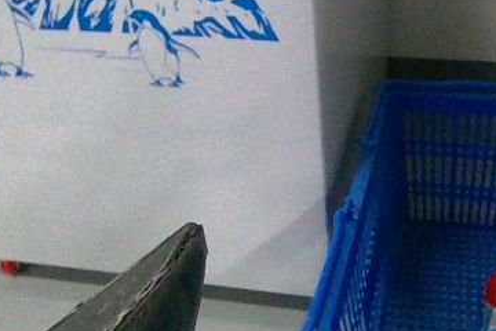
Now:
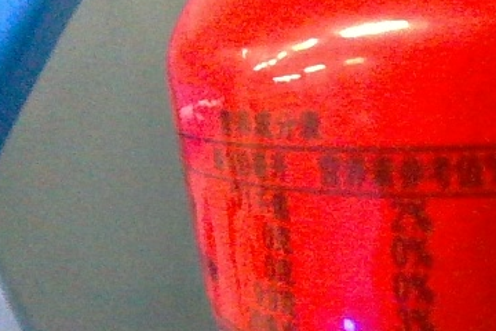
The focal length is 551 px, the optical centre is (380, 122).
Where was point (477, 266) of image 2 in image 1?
out of view
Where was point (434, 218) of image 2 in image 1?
out of view
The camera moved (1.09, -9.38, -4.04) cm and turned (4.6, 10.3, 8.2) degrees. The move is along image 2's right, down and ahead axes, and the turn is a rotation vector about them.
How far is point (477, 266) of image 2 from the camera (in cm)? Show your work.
Same point in image 1: out of view, so can't triangulate
Depth by eye: about 5.7 cm
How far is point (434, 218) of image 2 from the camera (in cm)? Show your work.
Same point in image 1: out of view, so can't triangulate
Depth by eye: about 5.6 cm
